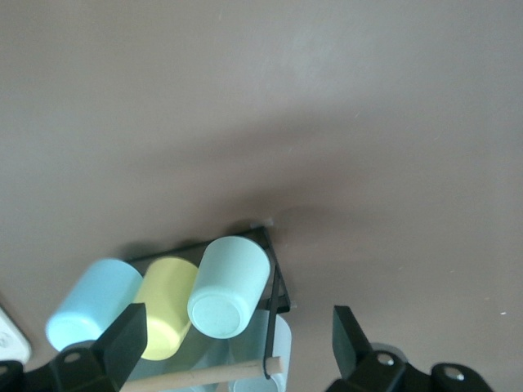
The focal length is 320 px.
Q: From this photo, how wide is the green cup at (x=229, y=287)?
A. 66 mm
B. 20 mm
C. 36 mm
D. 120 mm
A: A
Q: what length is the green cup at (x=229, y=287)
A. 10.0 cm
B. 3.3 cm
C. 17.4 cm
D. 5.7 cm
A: A
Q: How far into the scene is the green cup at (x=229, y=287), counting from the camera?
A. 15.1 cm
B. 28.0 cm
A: B
